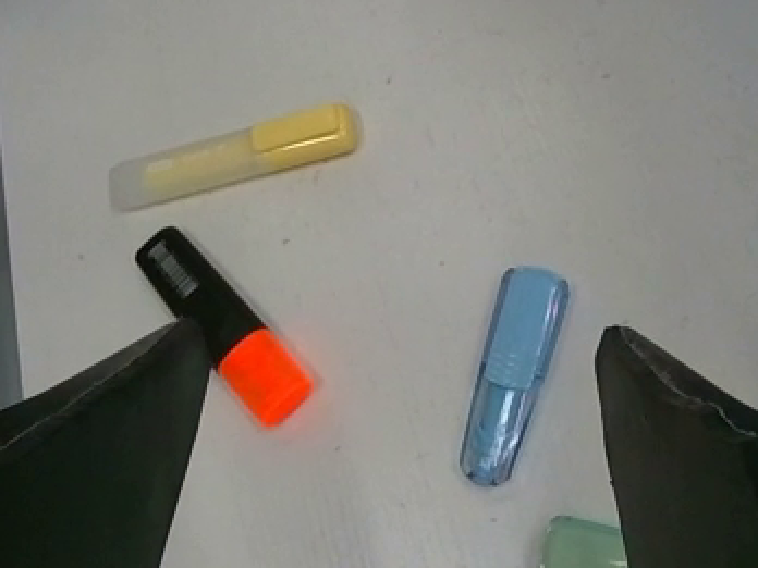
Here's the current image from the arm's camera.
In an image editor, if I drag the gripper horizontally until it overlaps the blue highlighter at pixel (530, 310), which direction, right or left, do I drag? right
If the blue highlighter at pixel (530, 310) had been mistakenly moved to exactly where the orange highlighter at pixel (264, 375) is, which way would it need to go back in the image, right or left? right
